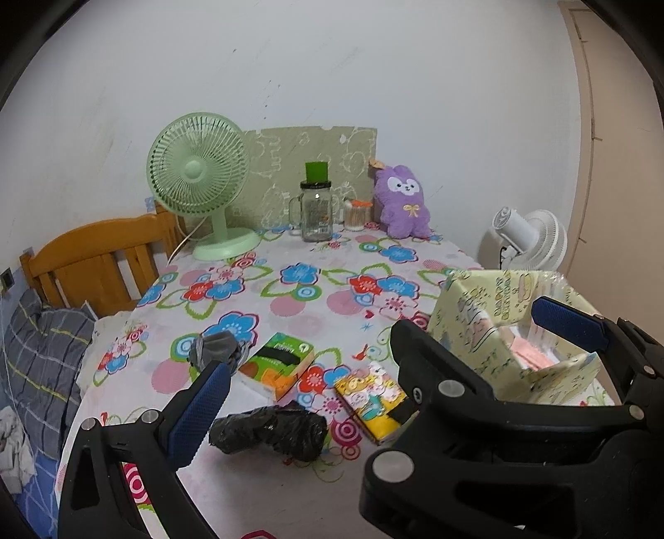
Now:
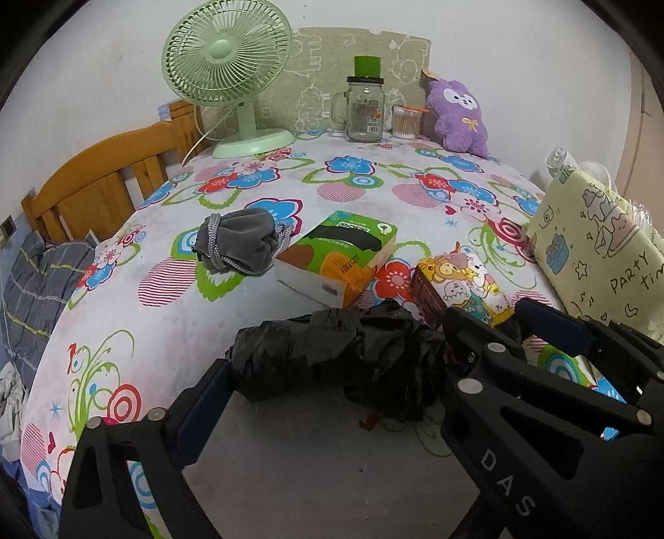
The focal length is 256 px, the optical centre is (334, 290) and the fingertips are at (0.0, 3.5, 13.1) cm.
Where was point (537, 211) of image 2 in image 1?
[433, 311]
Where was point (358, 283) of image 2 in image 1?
[284, 386]
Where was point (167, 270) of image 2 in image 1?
[170, 368]
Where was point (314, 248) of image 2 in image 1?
[258, 365]
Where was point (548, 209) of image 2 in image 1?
[439, 310]
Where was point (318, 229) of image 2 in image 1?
[263, 349]
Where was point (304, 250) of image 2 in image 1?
[253, 366]
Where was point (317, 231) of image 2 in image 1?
[262, 350]
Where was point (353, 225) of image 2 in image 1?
[284, 347]
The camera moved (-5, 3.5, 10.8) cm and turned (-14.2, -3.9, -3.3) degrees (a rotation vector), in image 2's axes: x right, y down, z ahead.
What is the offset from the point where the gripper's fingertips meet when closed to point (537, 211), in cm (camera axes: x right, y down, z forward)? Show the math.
In image 1: (433, 311)
Lens distortion: too large to triangulate
Estimated depth ≈ 17.5 cm
Right of the camera ≈ 18.9 cm
Down from the camera ≈ -7.4 cm
Offset = (right, down, depth) - fingertips = (18.9, -7.4, 17.5) - (0.0, 3.5, 13.1) = (18.9, -10.9, 4.4) cm
Would closing now pinch that exact spot? no
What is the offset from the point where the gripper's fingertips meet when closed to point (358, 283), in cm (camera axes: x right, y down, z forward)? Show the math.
In image 1: (284, 386)
Lens distortion: too large to triangulate
Estimated depth ≈ 14.8 cm
Right of the camera = (x - centre x) * depth / focal length = (358 - 334) * 14.8 / 256 = 1.4 cm
Down from the camera = (y - centre y) * depth / focal length = (283 - 290) * 14.8 / 256 = -0.4 cm
Offset = (right, down, depth) - fingertips = (1.4, -0.4, 14.8) - (0.0, 3.5, 13.1) = (1.4, -3.9, 1.7) cm
Would closing now pinch that exact spot? no
